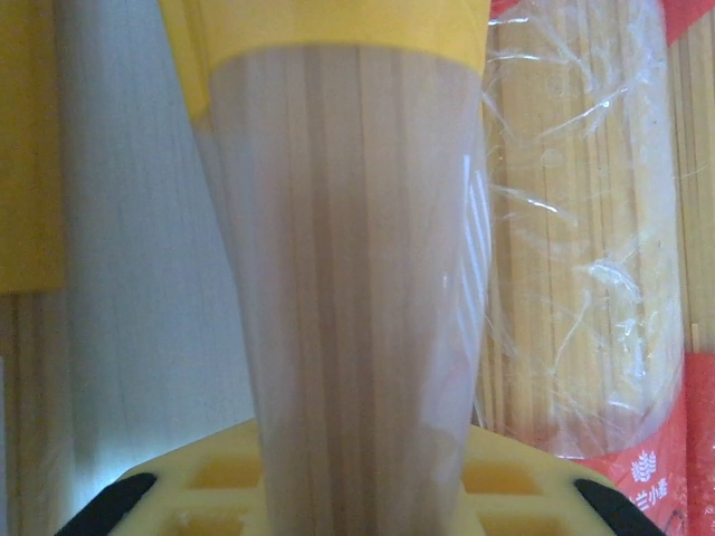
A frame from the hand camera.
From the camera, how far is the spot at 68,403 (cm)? 9.2 cm.
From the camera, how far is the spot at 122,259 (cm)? 9.6 cm.
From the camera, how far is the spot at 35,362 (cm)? 8.8 cm.
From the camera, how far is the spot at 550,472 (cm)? 6.5 cm.
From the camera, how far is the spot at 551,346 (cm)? 9.8 cm.
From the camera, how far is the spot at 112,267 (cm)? 9.5 cm.
